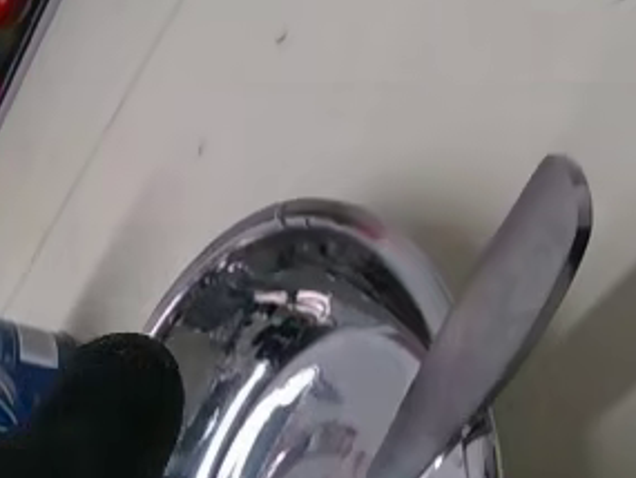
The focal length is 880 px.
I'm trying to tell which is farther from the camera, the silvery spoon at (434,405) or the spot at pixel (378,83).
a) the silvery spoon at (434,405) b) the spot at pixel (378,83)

b

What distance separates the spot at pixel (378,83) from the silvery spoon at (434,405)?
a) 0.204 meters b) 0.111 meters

b

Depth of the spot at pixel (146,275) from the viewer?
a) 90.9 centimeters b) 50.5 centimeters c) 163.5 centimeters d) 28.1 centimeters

d

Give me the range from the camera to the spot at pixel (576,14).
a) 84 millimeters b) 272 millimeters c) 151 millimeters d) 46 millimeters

c

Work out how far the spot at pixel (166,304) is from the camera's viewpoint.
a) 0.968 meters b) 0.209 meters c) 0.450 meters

b

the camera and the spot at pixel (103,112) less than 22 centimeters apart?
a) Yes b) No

b

